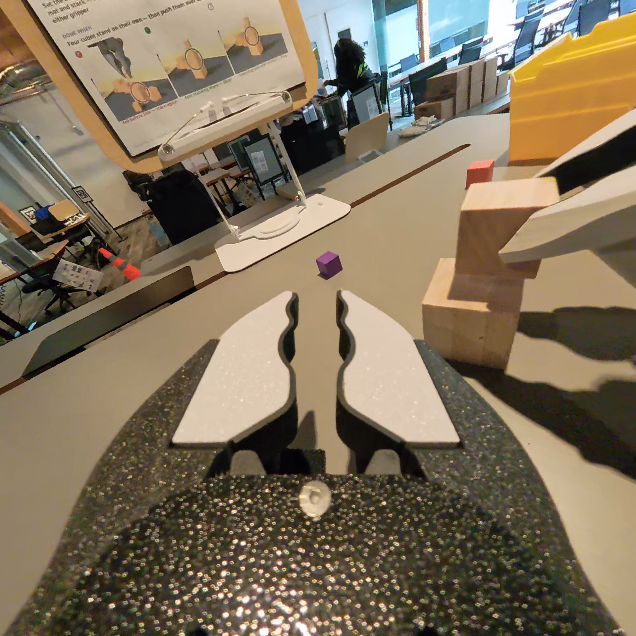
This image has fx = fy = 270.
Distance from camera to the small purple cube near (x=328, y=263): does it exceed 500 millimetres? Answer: No.
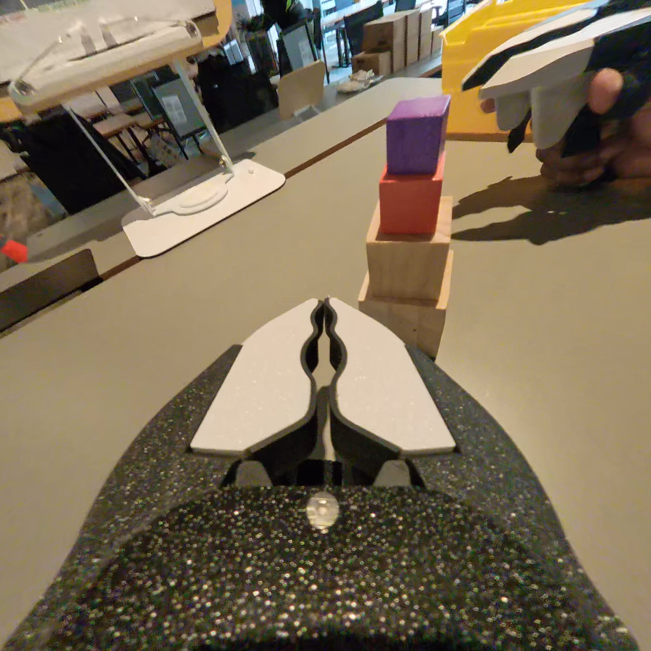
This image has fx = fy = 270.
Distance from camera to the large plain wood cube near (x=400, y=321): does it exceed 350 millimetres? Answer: No.
